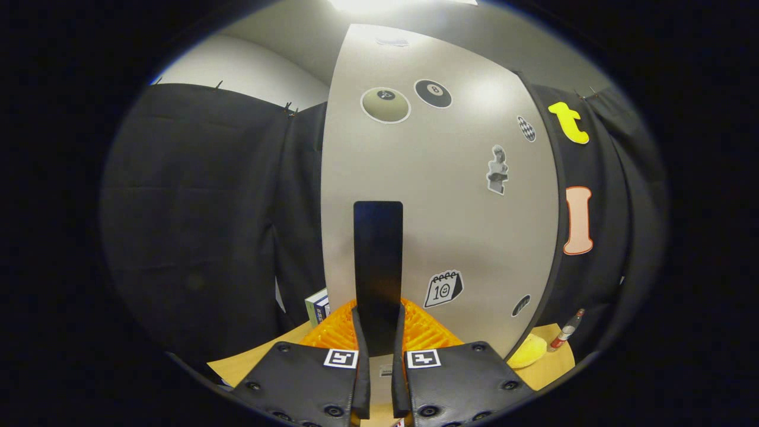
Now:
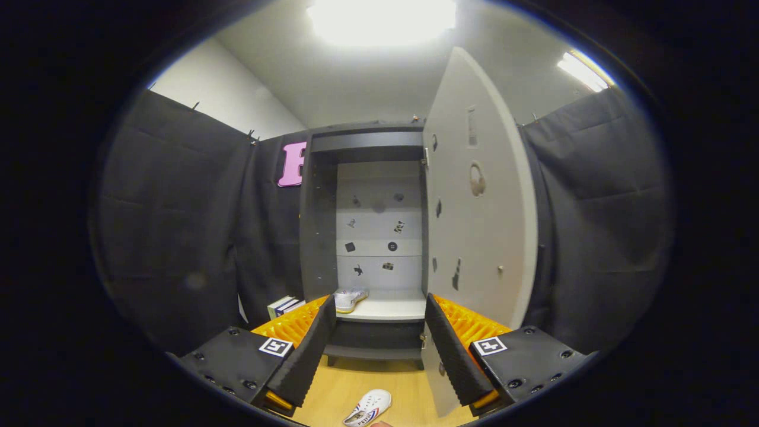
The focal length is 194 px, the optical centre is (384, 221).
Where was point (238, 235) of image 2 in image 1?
[278, 212]
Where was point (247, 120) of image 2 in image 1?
[281, 93]
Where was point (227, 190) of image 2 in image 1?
[264, 165]
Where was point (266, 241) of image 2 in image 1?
[310, 217]
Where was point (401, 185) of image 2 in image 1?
hidden
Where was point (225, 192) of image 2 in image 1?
[261, 167]
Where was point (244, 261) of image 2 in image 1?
[284, 241]
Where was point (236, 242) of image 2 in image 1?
[276, 220]
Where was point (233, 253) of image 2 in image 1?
[272, 232]
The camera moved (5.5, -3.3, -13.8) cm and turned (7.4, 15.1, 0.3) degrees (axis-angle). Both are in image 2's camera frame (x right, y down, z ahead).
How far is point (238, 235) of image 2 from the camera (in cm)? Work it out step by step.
In image 1: (278, 212)
Lens distortion: too large to triangulate
Depth ≈ 83.2 cm
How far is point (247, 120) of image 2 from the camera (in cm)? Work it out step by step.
In image 1: (281, 93)
Lens distortion: too large to triangulate
Depth ≈ 98.4 cm
